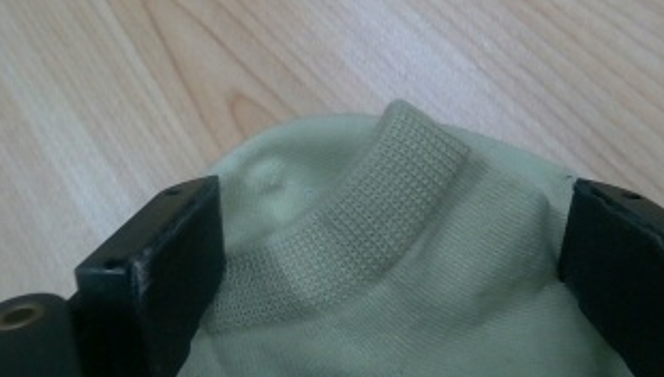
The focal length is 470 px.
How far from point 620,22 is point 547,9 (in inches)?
0.77

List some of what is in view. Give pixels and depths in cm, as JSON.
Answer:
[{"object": "pale green sock", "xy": [397, 324], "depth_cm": 8.8}]

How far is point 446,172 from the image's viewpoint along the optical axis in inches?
3.49

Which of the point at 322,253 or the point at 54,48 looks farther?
the point at 54,48

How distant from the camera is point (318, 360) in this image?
8.6 centimetres

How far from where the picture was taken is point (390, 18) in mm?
127

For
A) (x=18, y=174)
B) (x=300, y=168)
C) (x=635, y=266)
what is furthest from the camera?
(x=18, y=174)

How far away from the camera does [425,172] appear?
0.088 metres

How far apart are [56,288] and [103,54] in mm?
63

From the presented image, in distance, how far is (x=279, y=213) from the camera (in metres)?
0.096

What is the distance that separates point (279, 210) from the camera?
9.6cm

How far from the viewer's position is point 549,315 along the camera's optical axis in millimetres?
87

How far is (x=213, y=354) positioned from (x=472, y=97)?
0.085 metres

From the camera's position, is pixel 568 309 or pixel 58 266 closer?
pixel 568 309

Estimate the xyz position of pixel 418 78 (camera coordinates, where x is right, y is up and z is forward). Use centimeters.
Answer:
(2.3, 2.9, 12.0)

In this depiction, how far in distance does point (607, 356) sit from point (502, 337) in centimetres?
1.9

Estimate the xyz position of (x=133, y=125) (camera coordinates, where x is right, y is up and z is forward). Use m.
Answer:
(-0.051, 0.016, 0.121)

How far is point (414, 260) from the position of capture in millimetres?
90
